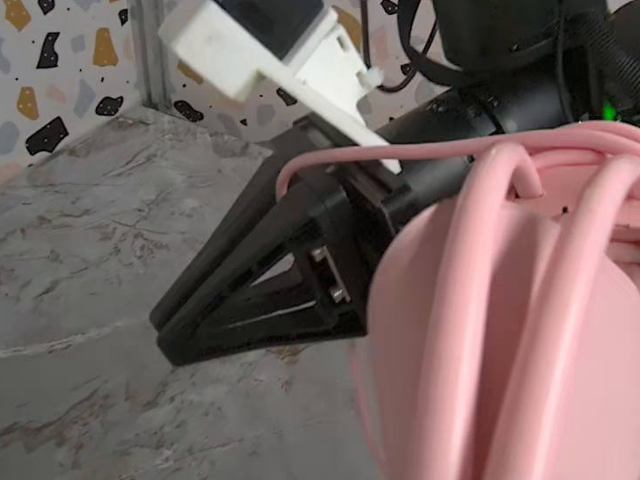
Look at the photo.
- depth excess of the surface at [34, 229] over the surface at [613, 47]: 462 millimetres
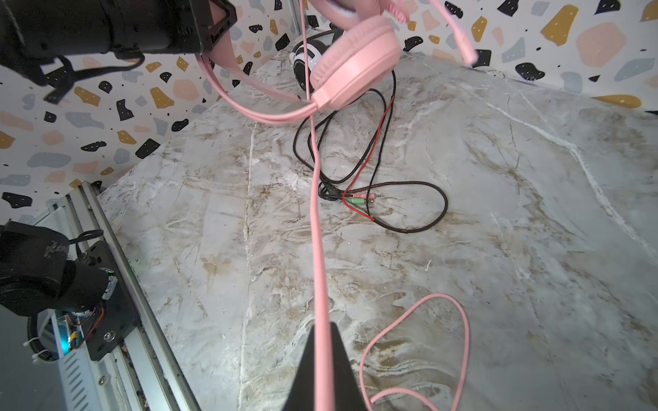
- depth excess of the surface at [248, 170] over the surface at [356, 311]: 164 millimetres
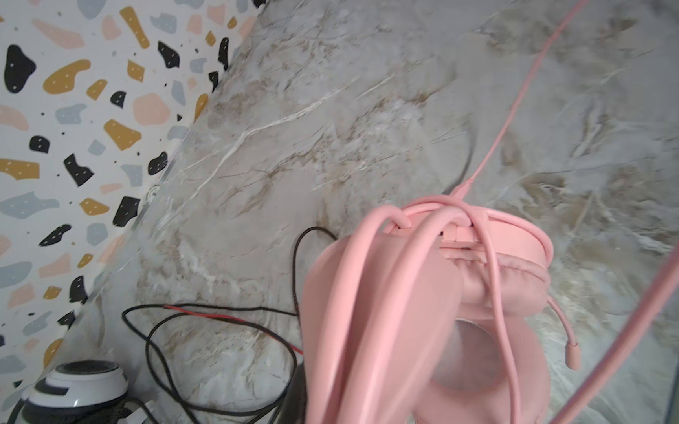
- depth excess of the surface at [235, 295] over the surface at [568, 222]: 51 millimetres
